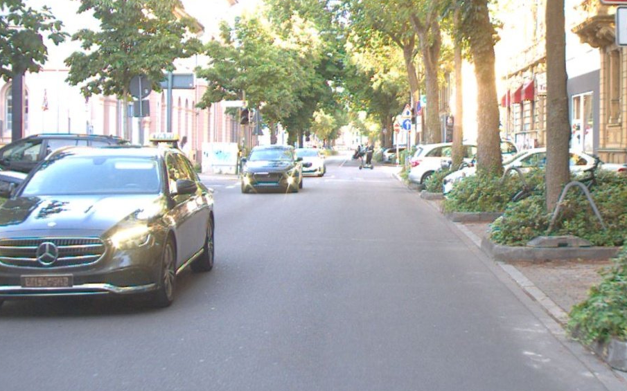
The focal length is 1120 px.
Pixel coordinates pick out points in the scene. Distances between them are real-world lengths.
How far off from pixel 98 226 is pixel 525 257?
258 inches

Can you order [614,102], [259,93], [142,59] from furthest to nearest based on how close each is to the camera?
[259,93], [614,102], [142,59]

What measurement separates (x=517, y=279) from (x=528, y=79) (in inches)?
1654

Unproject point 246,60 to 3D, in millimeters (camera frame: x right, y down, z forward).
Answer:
(-3393, -6548, 57186)

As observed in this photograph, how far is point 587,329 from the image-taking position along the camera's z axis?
8.67 m

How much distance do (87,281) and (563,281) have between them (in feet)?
17.9

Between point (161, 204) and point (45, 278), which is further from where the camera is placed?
point (161, 204)

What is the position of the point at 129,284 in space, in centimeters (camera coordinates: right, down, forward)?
(-161, 74, 1011)

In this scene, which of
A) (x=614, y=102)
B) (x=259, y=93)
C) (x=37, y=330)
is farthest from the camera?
(x=259, y=93)

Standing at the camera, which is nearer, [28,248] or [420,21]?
[28,248]

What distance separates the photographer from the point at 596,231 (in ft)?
50.0

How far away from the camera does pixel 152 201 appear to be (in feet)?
36.2

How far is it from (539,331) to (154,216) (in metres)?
3.70

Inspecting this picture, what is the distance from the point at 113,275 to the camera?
398 inches

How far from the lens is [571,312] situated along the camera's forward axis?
407 inches

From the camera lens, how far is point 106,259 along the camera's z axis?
10117 mm

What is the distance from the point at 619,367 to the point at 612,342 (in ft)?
1.01

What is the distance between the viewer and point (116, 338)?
30.1 feet

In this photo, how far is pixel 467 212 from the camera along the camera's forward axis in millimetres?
21770

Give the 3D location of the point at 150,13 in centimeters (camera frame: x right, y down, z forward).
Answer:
(-417, -446, 2899)

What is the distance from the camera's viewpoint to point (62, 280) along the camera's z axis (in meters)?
10.1

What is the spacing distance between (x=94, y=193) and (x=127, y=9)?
725 inches

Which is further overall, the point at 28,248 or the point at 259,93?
the point at 259,93
